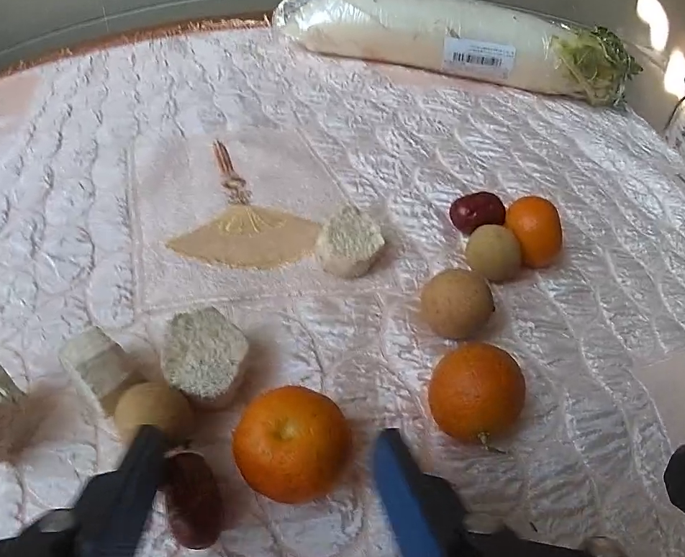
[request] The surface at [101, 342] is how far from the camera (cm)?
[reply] Roughly 12.5 centimetres.
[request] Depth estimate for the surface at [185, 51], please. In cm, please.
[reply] The surface at [185, 51] sits about 35.0 centimetres away.
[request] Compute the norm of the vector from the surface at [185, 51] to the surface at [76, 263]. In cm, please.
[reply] Looks like 26.8 centimetres.
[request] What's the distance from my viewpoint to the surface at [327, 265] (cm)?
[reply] Estimated at 18.3 centimetres.
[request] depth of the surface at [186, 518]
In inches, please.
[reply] The camera is 4.0 inches from the surface at [186, 518].
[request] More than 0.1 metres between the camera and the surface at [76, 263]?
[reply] yes
